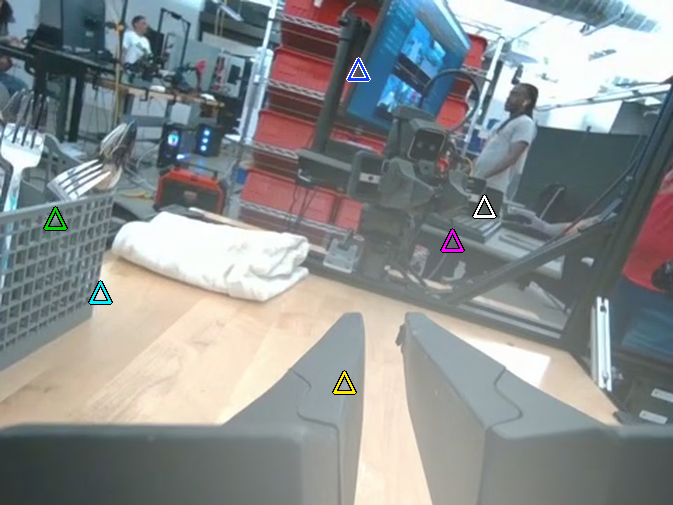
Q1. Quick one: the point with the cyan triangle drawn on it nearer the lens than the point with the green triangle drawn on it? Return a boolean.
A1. False

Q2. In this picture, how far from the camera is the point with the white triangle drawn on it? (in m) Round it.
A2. Approx. 0.63m

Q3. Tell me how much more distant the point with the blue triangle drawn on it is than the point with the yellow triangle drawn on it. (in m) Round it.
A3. Approx. 1.14m

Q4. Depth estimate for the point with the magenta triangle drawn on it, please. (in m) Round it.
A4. Approx. 1.15m

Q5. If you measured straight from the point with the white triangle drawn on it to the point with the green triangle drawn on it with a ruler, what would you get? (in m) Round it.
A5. Approx. 0.51m

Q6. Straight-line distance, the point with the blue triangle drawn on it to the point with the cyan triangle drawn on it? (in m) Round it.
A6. Approx. 0.94m

